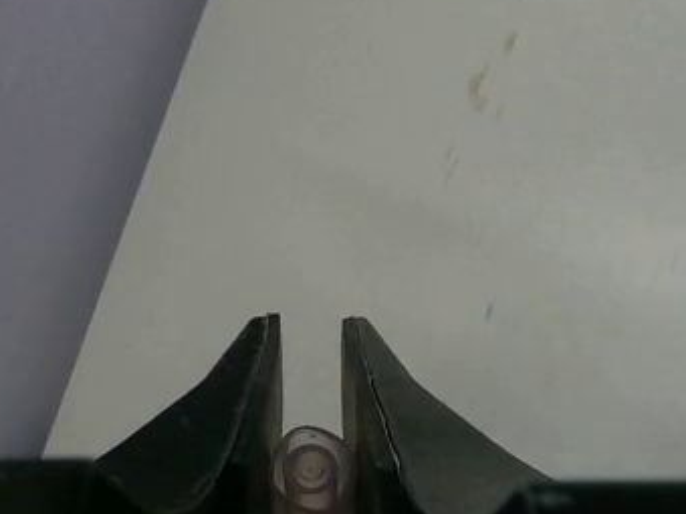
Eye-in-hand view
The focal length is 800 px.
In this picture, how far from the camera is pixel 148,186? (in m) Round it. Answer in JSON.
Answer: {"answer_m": 0.68}
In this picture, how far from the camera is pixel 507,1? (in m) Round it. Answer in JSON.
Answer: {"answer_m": 0.46}
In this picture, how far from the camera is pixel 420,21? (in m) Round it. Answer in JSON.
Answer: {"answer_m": 0.51}
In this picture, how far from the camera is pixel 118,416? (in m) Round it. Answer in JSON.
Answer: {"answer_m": 0.63}
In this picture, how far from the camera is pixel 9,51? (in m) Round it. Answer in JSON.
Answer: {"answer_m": 0.61}
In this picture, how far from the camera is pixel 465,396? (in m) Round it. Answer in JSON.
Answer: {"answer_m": 0.43}
